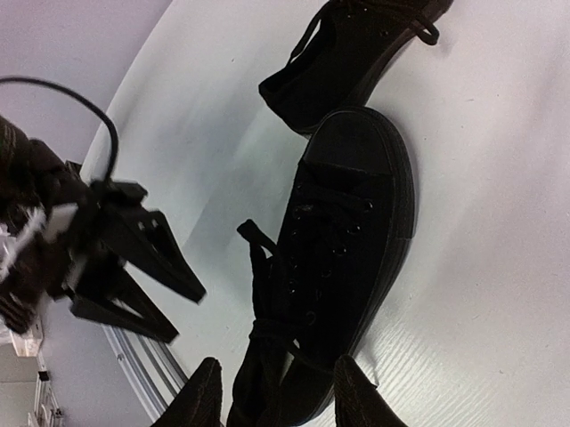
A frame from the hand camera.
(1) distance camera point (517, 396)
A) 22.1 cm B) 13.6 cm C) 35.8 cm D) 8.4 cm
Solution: B
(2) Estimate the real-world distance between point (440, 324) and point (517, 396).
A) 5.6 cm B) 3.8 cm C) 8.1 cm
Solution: C
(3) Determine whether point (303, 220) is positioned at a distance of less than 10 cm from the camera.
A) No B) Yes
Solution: A
